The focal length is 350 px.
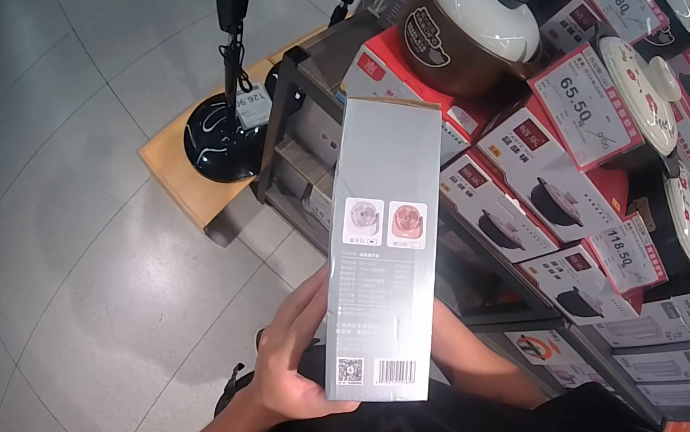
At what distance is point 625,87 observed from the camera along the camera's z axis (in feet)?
0.978

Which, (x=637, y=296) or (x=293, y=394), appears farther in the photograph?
(x=637, y=296)

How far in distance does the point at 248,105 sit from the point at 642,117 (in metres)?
1.198

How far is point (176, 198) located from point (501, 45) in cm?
104.6

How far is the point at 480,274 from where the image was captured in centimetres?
98.8

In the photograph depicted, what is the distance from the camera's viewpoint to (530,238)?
1.734 feet

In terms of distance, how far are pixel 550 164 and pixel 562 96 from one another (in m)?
0.100

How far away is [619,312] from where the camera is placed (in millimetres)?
490

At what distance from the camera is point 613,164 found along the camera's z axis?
1.310 ft

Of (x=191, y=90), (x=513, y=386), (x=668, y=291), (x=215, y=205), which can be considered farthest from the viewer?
(x=191, y=90)

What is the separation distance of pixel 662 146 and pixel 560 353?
77.8cm

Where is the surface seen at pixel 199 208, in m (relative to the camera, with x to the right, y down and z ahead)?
(-0.497, -0.026, 1.101)

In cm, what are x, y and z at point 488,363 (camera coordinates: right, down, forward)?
(16.9, 18.4, 37.2)

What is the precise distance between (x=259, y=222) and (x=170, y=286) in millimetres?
438

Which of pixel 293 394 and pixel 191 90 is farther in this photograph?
pixel 191 90

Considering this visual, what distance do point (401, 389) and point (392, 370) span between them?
0.054ft

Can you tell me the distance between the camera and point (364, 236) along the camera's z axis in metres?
0.235

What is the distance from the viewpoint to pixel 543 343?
2.878 feet

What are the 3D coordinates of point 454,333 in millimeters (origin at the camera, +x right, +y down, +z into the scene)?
(132, 147, 396)

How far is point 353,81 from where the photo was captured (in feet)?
1.802

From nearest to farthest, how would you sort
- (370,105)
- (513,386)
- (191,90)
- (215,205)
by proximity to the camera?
(370,105) → (513,386) → (215,205) → (191,90)

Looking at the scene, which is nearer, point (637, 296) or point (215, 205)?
point (637, 296)

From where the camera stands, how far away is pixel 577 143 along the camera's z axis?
1.208 feet
